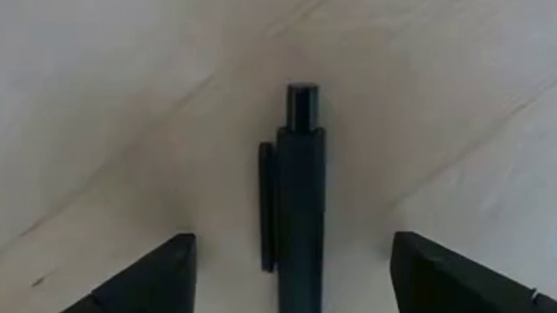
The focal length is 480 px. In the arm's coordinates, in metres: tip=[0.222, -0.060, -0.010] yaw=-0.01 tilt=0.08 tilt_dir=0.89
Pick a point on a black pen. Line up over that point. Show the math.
Black pen: at (291, 160)
Going straight down, the gripper lands at: (292, 260)
Gap right in the image ≈ -0.001 m
Gap up in the image ≈ 0.024 m
Image right, in the arm's axes = (cos(yaw), sin(yaw)) = (cos(-0.01), sin(-0.01)) = (1.000, -0.010)
Image up, in the arm's axes = (-sin(yaw), cos(yaw)) = (0.010, 1.000)
Move = gap right × image right + gap up × image up = -0.001 × (1.000, -0.010) + 0.024 × (0.010, 1.000) = (-0.001, 0.024) m
New position = tip + move = (0.222, -0.060) + (-0.001, 0.024) = (0.221, -0.036) m
Length of the move = √((-0.001)² + 0.024²) = 0.024 m
Lined up to begin with (within 0.02 m)? 0.024 ≥ 0.02, so no
